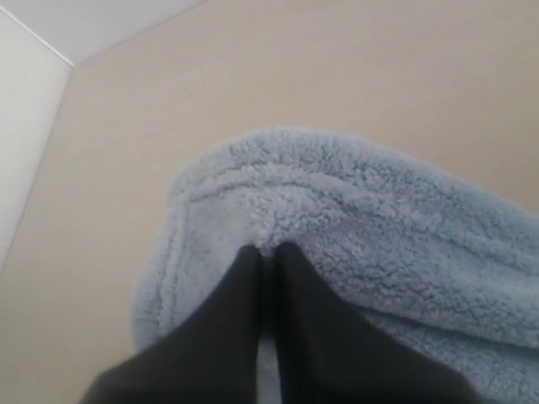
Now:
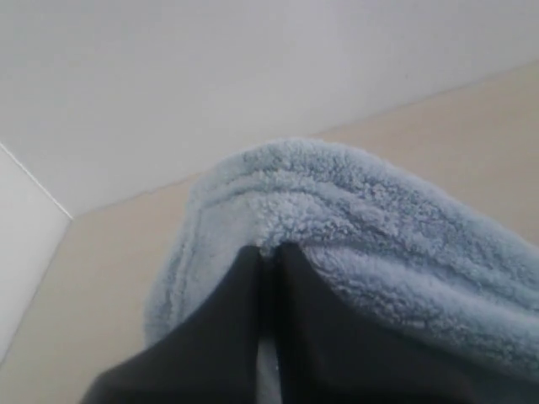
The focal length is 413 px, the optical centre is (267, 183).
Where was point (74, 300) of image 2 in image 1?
[79, 162]
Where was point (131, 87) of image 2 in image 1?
out of view
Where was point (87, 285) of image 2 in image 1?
[90, 146]
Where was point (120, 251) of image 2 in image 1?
[122, 107]
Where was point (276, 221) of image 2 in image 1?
moved
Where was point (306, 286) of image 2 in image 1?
on the gripper
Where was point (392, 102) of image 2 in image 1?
out of view
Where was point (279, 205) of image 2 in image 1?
moved
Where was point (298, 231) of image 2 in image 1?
moved
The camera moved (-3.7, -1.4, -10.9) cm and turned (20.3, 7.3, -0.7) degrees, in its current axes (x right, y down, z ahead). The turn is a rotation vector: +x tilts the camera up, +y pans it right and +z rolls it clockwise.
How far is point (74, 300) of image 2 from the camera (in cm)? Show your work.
Match in image 1: (79, 162)
Lens distortion: small
With the camera's turn undone = (79, 162) rotated by (-20.3, -7.3, 0.7) degrees = (-1, 314)
Disparity in x = -1 - 74 = -75 px
Pixels from centre = -1 - 267 = -268 px
Depth = (focal length · move right - pixels from centre · move ahead) / disparity = (413 · (-3.7) - (-268) · (-10.9)) / (-75) = (-1528.1 - 2921.2) / (-75) = -4449.3 / (-75) = 59.3 cm
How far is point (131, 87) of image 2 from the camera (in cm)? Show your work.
Match in image 1: out of view, so can't triangulate
Depth ≈ 60.8 cm
